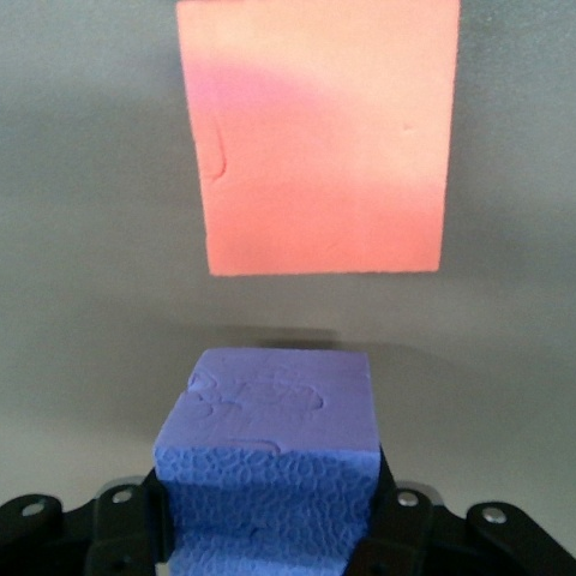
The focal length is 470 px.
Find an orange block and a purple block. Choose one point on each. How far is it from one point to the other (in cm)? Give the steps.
Orange block: at (323, 137), depth ≈ 10.4 cm
Purple block: at (268, 469), depth ≈ 11.8 cm
Gap in the image plane ≈ 8.1 cm
Depth gap = 11.8 - 10.4 = 1.4 cm
Distance = sqrt(gap in the image plane^2 + depth gap^2) = sqrt(8.1^2 + 1.4^2) = 8.2 cm
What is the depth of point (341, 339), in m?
0.19
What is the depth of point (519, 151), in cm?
15.7
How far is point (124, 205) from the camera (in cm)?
17.2
